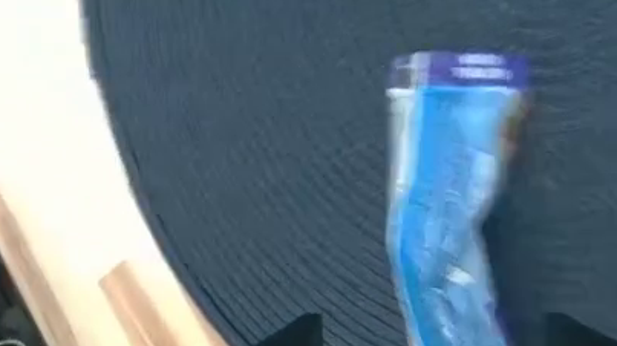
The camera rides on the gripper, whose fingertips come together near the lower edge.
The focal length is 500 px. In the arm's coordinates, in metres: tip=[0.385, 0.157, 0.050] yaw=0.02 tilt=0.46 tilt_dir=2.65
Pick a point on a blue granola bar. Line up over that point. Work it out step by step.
Blue granola bar: at (453, 245)
Spot straight below the gripper: (480, 291)
Gap right in the picture ≈ -0.008 m
Gap up in the picture ≈ 0.014 m
Picture right, in the arm's axes = (cos(yaw), sin(yaw)) = (cos(0.02), sin(0.02)) = (1.000, 0.020)
Picture up, in the arm's axes = (-sin(yaw), cos(yaw)) = (-0.020, 1.000)
Move = gap right × picture right + gap up × picture up = -0.008 × (1.000, 0.020) + 0.014 × (-0.020, 1.000) = (-0.008, 0.014) m
Target = tip + move = (0.385, 0.157) + (-0.008, 0.014) = (0.377, 0.171) m
Distance to move = √((-0.008)² + 0.014²) = 0.016 m
Lined up before moving (within 0.02 m)? 0.016 < 0.02, so yes
